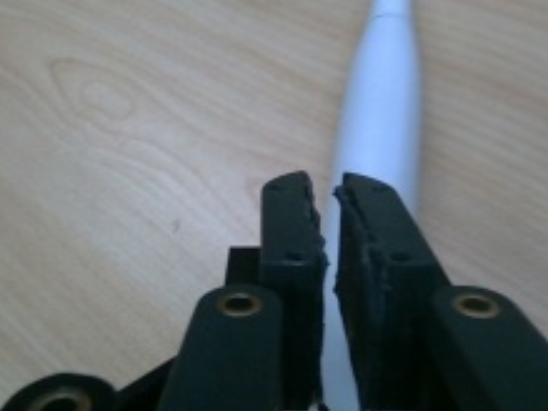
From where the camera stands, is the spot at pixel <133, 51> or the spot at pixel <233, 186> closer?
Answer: the spot at pixel <233, 186>
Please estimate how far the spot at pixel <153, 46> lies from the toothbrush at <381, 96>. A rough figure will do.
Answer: about 9 cm
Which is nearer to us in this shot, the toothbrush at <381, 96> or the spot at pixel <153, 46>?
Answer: the toothbrush at <381, 96>
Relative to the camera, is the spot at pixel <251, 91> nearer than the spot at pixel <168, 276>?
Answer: no
